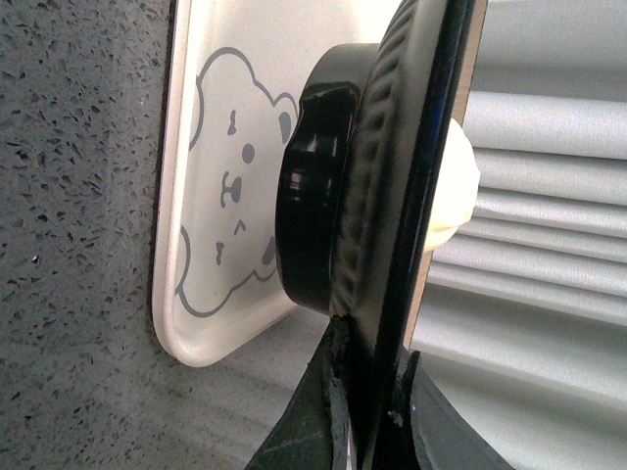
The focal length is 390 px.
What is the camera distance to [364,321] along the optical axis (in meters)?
0.076

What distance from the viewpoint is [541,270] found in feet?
1.204

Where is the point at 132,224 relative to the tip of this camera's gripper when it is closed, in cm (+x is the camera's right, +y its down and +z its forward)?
(-6.7, -2.7, 2.6)

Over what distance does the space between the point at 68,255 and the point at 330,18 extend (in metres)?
0.216

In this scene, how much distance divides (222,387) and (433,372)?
31.5 centimetres

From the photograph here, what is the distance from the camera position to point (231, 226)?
0.175 m

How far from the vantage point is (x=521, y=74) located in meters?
0.376

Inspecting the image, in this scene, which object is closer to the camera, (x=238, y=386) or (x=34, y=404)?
(x=34, y=404)

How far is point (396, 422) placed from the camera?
0.213 ft

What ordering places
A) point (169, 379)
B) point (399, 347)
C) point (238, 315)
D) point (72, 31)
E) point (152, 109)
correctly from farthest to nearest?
1. point (238, 315)
2. point (169, 379)
3. point (152, 109)
4. point (72, 31)
5. point (399, 347)

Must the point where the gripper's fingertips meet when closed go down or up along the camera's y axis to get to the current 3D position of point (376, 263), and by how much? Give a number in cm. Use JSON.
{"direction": "up", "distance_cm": 1.8}

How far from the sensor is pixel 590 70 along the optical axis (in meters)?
0.351

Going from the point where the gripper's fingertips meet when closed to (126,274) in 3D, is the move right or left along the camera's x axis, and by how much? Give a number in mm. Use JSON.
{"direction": "left", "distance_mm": 69}

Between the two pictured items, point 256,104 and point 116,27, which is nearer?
point 116,27

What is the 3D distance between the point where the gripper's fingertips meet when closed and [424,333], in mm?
360

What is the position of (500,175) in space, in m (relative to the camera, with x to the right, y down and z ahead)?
(0.176, -0.061, 0.367)

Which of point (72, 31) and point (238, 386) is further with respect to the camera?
point (238, 386)

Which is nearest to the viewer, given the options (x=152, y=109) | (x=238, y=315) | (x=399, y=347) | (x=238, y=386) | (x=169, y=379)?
(x=399, y=347)

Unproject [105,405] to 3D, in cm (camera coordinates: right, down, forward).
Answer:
(-7.0, 5.6, 13.1)

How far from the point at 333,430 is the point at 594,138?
0.376 m

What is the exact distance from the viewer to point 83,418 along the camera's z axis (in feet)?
0.404

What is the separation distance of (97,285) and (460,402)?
0.432m

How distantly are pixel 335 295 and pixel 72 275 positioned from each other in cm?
7.5

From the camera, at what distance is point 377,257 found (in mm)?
72

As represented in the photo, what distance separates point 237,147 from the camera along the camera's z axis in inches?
6.58

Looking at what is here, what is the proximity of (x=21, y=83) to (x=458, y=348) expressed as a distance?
1.387ft

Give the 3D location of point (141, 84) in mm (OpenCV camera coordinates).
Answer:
(-53, -48, 120)
